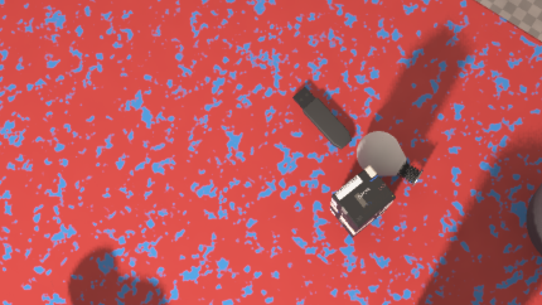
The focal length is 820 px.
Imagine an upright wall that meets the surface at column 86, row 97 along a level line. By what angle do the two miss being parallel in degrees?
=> Approx. 90°.
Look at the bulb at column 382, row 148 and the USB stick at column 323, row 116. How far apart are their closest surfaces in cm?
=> Approx. 0.8 cm.
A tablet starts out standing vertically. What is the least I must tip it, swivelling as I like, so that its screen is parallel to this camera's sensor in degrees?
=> Approx. 80°.
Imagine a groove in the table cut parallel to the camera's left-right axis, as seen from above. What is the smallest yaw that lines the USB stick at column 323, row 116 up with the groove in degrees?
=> Approx. 49°.
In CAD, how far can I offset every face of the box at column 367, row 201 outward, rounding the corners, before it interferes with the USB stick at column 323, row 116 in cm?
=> Approx. 2.8 cm.
